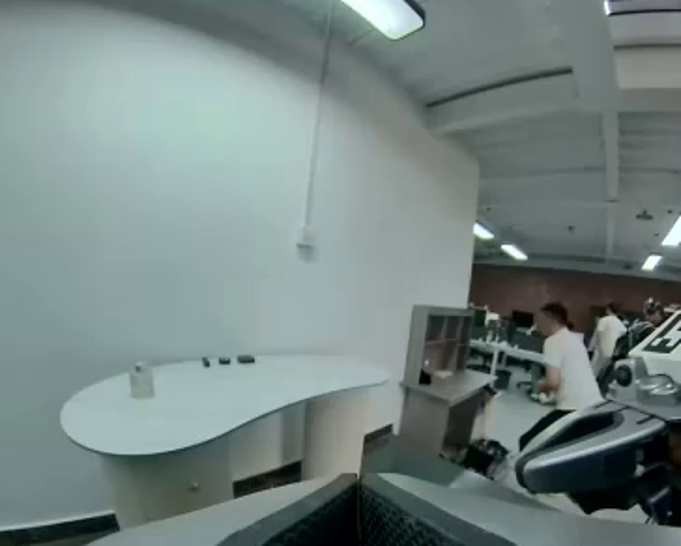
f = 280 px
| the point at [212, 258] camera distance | 115 centimetres. |
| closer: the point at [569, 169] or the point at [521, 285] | The point at [569, 169]. |
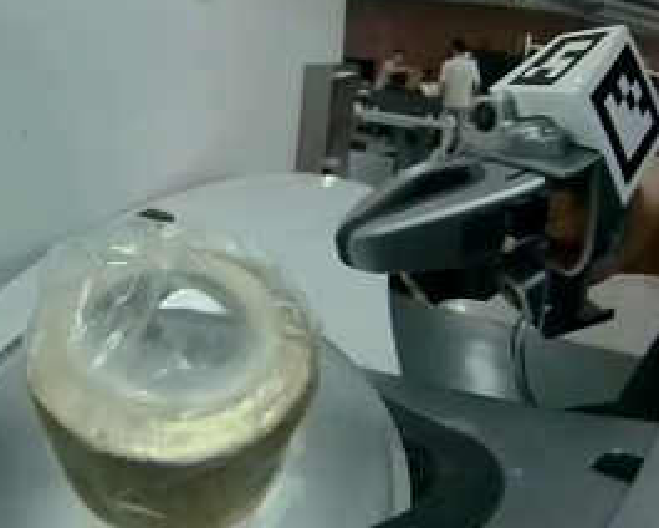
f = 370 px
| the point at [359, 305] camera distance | 60 centimetres. |
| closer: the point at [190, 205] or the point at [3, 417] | The point at [3, 417]. |
